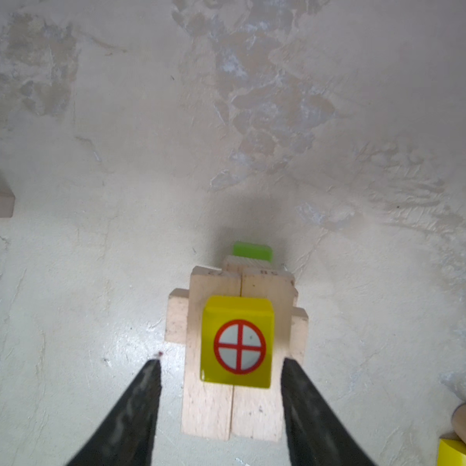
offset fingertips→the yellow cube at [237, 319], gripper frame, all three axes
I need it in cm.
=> 0.8 centimetres right; 1.0 centimetres up; 1.7 centimetres forward
